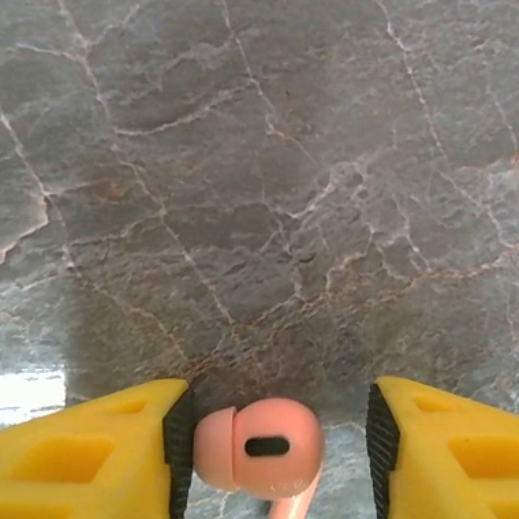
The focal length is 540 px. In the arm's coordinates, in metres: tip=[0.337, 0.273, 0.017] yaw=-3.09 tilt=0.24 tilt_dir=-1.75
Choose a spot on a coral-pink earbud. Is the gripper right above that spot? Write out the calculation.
Coral-pink earbud: at (262, 450)
Going straight down, the gripper lands at: (280, 401)
Gap right in the image ≈ -0.003 m
Gap up in the image ≈ -0.003 m
Image right, in the arm's axes = (cos(yaw), sin(yaw)) = (cos(-3.09), sin(-3.09)) = (-0.999, -0.052)
Image up, in the arm's axes = (-sin(yaw), cos(yaw)) = (0.052, -0.999)
Move = gap right * image right + gap up * image up = -0.003 * (-0.999, -0.052) + (-0.003) * (0.052, -0.999) = (0.003, 0.003) m
Goal = tip + move = (0.337, 0.273) + (0.003, 0.003) = (0.340, 0.276) m
Distance to move = sqrt(0.003^2 + 0.003^2) = 0.004 m
Lined up (within 0.02 m)? 0.004 < 0.02, so yes
